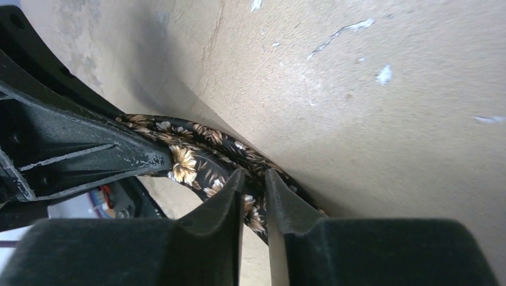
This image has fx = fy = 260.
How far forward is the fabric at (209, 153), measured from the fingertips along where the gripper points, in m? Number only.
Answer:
0.016
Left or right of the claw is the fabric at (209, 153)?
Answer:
left
